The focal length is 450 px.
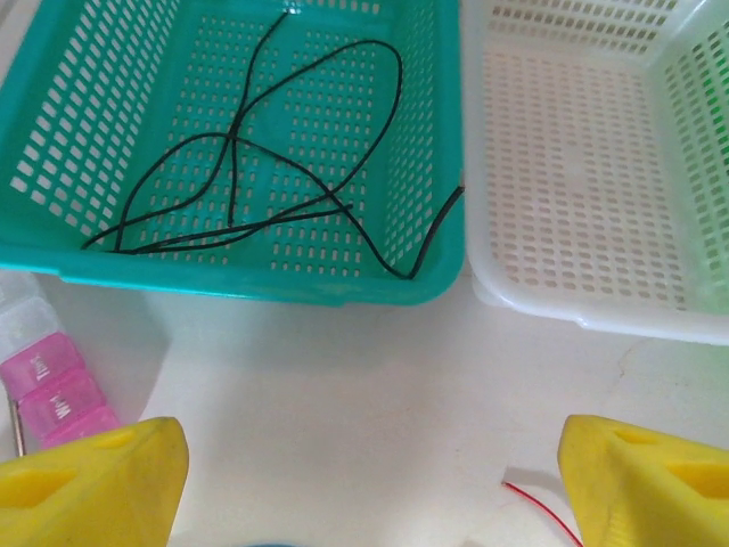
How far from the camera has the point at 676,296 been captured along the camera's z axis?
1.186 feet

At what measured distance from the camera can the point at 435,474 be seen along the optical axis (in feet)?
0.97

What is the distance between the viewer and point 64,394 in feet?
0.89

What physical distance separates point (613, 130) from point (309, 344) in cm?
34.6

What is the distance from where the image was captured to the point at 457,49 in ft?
0.98

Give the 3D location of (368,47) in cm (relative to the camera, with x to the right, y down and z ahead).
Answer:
(0.3, -21.5, 42.4)

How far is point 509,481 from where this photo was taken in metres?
0.30

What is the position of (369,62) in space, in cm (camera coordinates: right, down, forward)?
(0.4, -19.7, 41.8)

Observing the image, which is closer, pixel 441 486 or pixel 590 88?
pixel 441 486

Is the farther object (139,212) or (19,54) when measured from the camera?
(139,212)

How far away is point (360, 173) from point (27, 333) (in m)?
0.26

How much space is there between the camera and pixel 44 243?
26.1 cm

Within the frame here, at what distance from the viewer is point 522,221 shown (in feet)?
1.22

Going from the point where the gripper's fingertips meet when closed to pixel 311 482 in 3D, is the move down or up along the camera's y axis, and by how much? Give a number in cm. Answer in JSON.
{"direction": "down", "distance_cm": 10.0}

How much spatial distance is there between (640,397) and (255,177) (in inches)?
13.43

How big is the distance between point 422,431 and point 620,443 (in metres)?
0.24

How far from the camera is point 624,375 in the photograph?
1.107 feet

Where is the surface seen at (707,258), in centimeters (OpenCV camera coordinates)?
(28.1, -1.2, 36.3)

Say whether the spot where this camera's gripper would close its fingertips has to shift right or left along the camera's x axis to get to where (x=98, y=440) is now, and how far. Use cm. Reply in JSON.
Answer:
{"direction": "left", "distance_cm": 5.0}

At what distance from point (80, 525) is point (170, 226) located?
30.2 centimetres

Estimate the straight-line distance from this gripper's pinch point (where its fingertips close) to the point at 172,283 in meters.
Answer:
0.16

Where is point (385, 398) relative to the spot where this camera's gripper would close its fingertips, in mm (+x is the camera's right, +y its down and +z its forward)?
(13, 52, 218)

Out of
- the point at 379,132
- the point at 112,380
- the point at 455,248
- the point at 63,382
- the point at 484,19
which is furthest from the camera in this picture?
the point at 484,19

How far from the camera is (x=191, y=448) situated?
0.29 meters

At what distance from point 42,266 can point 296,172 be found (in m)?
0.20

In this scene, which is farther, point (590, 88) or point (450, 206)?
point (590, 88)

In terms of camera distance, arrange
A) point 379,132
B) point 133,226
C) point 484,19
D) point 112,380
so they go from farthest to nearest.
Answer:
1. point 484,19
2. point 379,132
3. point 133,226
4. point 112,380
